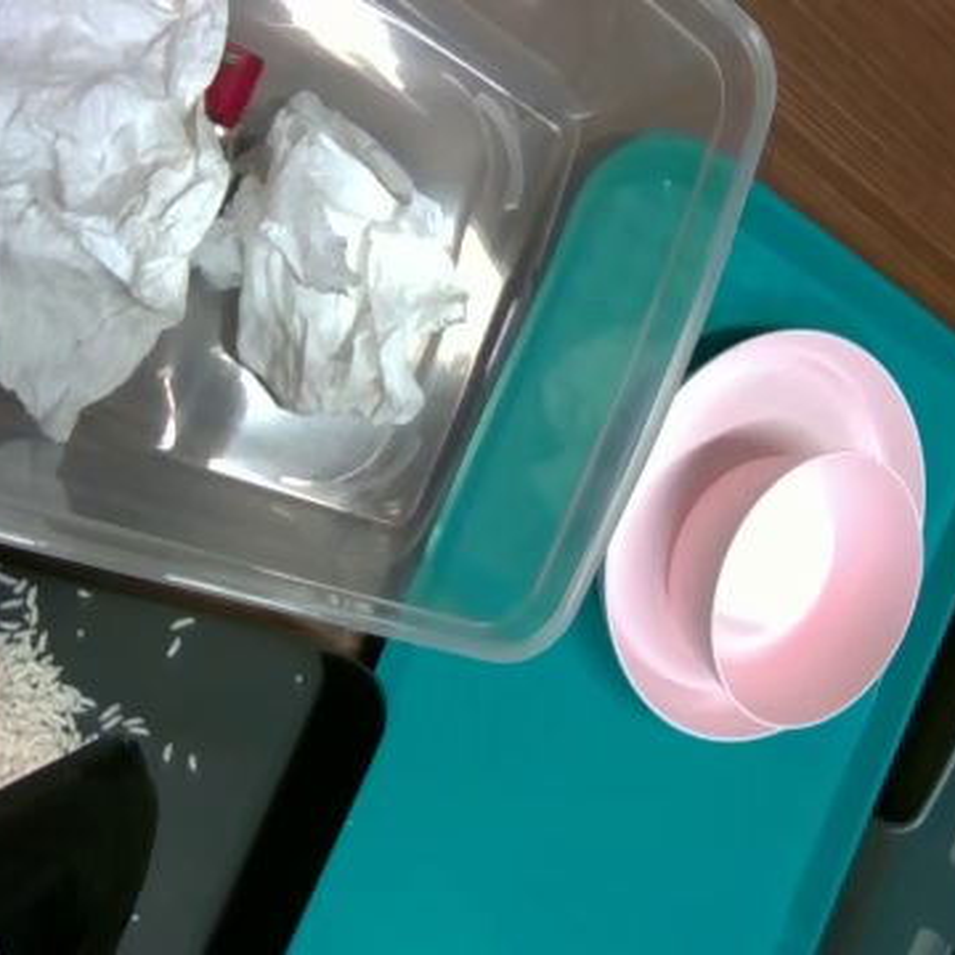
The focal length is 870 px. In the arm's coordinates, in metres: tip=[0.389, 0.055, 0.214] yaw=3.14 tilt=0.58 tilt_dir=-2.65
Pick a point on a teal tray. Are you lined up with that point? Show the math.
Teal tray: at (561, 831)
Spot straight below the gripper: (233, 467)
Gap right in the picture ~ 0.126 m
Gap up in the picture ~ -0.172 m
Picture right, in the arm's axes = (cos(yaw), sin(yaw)) = (cos(3.14), sin(3.14)) = (-1.000, 0.002)
Picture up, in the arm's axes = (-sin(yaw), cos(yaw)) = (-0.002, -1.000)
Move = gap right * picture right + gap up * picture up = 0.126 * (-1.000, 0.002) + (-0.172) * (-0.002, -1.000) = (-0.126, 0.172) m
New position = tip + move = (0.389, 0.055) + (-0.126, 0.172) = (0.263, 0.227) m
Distance to move = sqrt((-0.126)**2 + 0.172**2) = 0.213 m
Lined up (within 0.02 m)? 0.213 >= 0.02, so no
